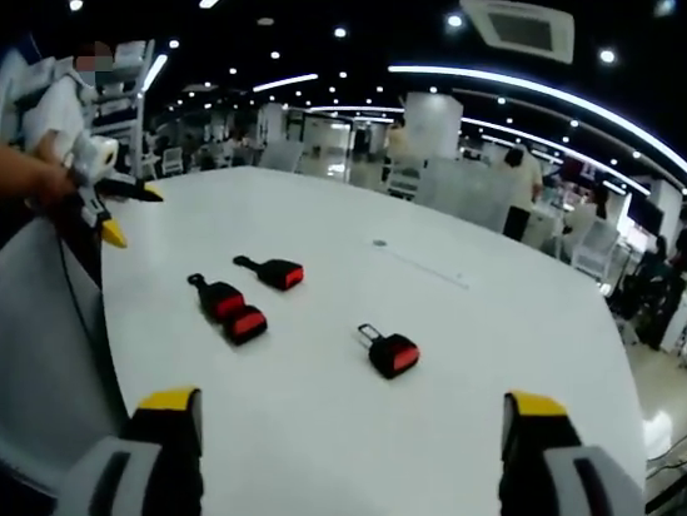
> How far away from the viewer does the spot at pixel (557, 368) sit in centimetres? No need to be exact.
29 cm
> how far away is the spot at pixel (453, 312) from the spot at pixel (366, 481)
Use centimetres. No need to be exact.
32 cm
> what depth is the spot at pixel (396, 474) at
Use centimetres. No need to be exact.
17 cm
